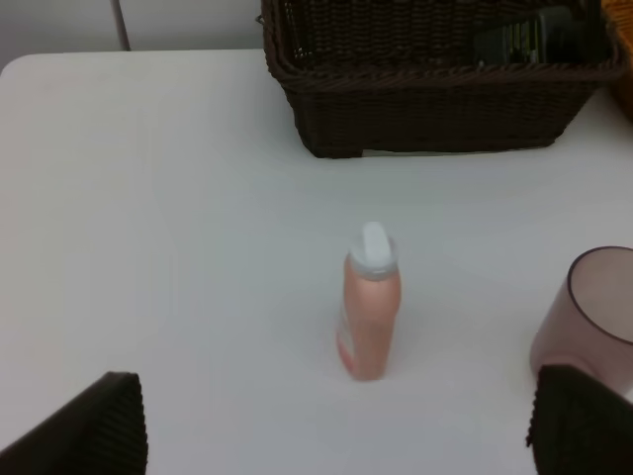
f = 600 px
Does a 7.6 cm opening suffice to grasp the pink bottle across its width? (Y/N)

Y

